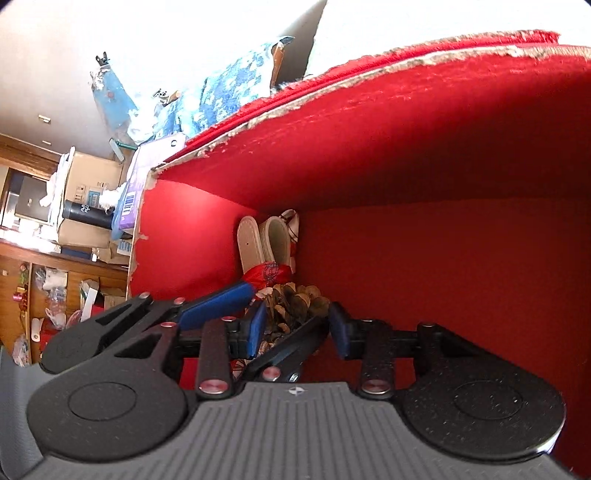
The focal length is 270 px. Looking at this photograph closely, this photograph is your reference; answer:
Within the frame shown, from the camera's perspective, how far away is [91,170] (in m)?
0.825

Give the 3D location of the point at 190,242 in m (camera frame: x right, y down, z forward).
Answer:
(-0.086, 0.002, 0.209)

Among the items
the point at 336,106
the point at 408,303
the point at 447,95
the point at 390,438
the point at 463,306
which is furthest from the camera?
the point at 408,303

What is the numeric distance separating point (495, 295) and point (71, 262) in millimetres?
2389

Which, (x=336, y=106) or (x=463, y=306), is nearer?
(x=336, y=106)

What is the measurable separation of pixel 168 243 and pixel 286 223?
0.098 metres

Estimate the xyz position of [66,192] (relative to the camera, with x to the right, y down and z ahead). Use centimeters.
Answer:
(-87.3, -18.1, 75.9)

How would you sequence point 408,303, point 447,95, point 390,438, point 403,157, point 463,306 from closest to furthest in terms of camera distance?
point 390,438 → point 447,95 → point 403,157 → point 463,306 → point 408,303

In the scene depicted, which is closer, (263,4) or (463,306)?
(463,306)

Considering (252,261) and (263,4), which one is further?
(263,4)

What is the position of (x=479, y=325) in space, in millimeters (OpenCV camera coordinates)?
(113, 53, 140)

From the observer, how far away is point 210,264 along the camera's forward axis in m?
0.224

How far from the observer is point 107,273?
6.101 feet

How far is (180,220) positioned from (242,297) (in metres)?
0.082

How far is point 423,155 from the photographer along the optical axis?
12.0 cm

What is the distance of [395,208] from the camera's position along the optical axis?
19.4 cm

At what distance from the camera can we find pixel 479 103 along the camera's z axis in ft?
0.242

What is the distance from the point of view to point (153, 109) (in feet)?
2.154

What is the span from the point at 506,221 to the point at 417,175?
0.072 meters

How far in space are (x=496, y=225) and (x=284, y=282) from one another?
16.3 centimetres

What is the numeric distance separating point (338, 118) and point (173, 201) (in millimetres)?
147

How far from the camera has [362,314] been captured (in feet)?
0.635

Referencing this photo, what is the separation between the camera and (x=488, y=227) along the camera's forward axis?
14.9 centimetres
